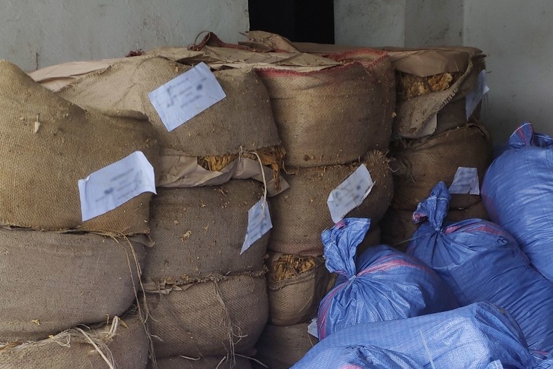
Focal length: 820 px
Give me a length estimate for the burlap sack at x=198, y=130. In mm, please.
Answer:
817 mm.
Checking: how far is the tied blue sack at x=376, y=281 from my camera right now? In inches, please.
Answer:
132.4 in.
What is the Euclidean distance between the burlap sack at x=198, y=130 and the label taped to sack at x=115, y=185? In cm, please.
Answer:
40.7 cm.
